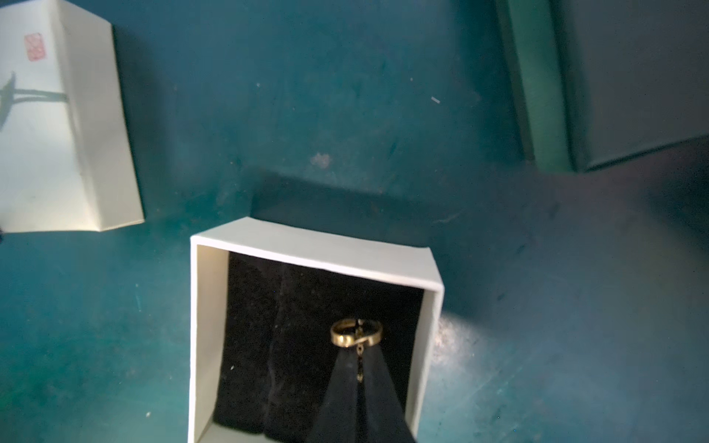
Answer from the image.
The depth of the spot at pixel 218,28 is eleven centimetres.
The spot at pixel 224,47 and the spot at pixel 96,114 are six centimetres apart.
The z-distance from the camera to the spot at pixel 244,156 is eleven centimetres.
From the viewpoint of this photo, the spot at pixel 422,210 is ten centimetres away.
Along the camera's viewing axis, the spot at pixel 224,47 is eleven centimetres out.
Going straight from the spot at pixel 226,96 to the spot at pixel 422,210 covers ten centimetres.
